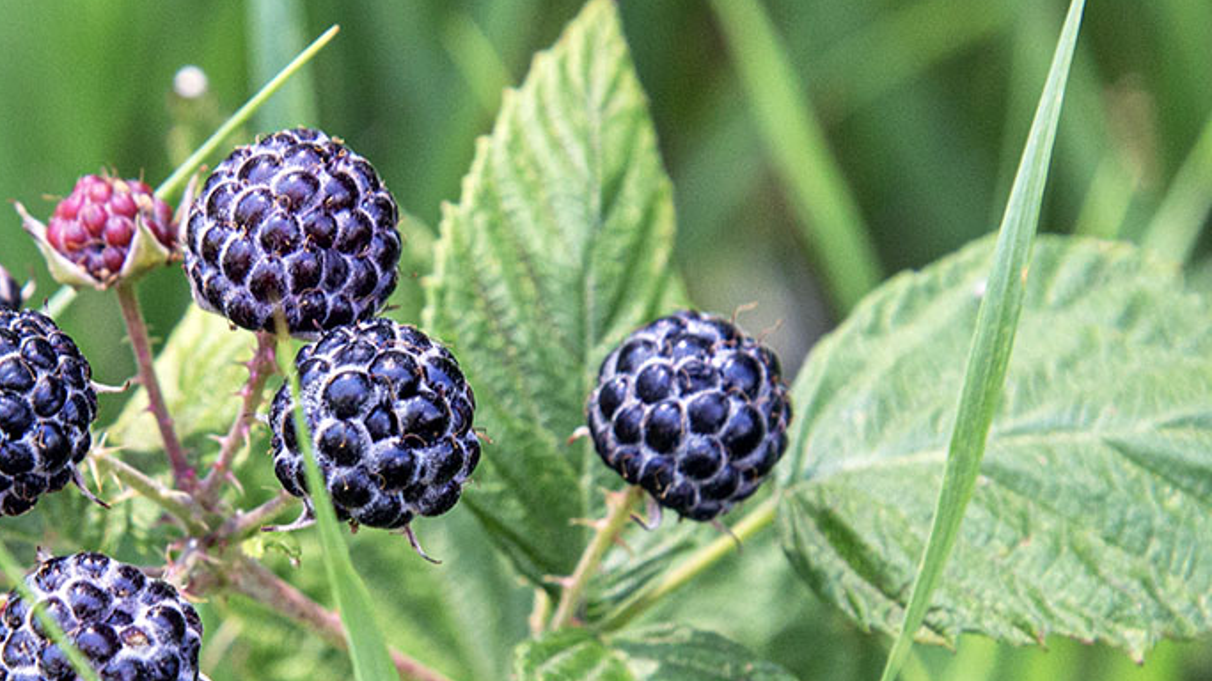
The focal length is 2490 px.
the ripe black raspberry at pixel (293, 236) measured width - 1.3cm
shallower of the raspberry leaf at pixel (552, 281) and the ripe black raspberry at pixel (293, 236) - The ripe black raspberry
